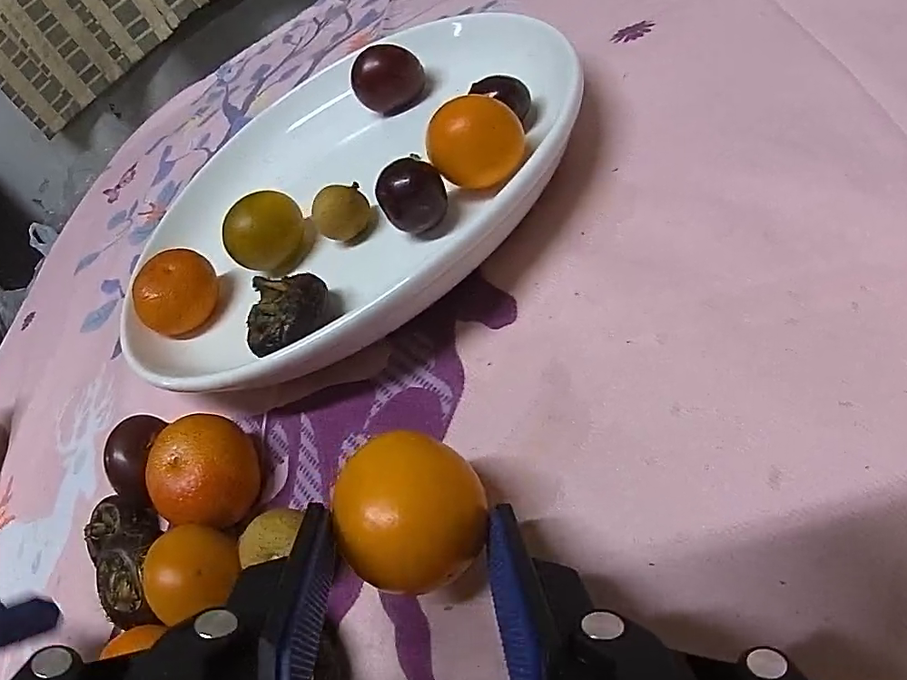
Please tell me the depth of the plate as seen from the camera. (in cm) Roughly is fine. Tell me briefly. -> The plate sits about 16 centimeters away.
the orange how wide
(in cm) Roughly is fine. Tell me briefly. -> That'd be about 4 centimeters.
